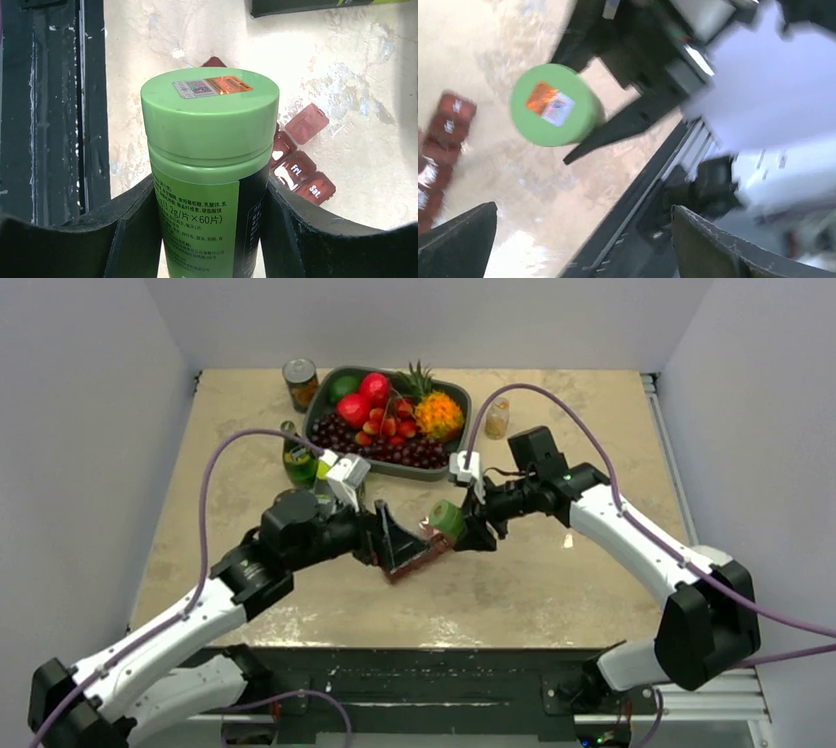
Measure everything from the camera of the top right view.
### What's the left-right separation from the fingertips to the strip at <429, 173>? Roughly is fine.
16 centimeters left

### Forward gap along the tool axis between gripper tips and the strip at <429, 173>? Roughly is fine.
About 11 centimeters

